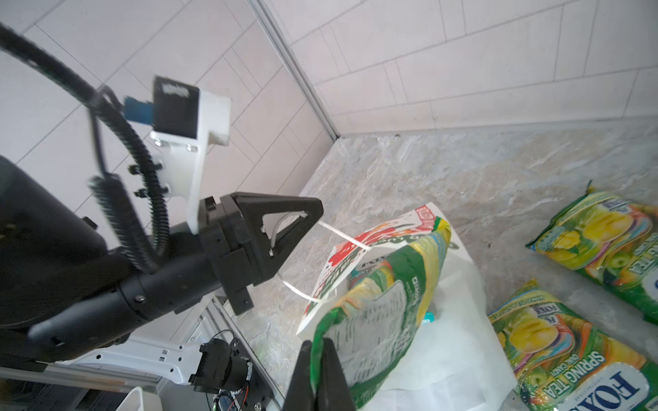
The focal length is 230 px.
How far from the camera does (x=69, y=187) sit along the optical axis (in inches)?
21.08

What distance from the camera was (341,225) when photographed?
2.097 feet

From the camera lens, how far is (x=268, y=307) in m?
0.628

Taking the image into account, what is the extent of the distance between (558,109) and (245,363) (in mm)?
833

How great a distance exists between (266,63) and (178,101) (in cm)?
72.1

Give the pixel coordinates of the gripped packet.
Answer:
[374, 309]

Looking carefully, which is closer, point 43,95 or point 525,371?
point 525,371

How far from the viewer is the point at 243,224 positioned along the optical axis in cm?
15.1

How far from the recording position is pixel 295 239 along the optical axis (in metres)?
0.204

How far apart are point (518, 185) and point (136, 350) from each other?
0.729m

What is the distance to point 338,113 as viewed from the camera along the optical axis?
0.859m

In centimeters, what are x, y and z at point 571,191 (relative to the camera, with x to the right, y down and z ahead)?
(42.9, -4.8, 38.7)

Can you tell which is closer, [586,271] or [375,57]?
[586,271]

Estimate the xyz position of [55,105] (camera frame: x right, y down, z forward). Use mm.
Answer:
(-561, -237, 496)

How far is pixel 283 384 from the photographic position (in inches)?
19.06

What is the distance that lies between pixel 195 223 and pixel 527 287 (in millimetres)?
431

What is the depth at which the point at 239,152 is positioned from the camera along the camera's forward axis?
2.456 ft

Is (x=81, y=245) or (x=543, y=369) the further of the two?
(x=543, y=369)
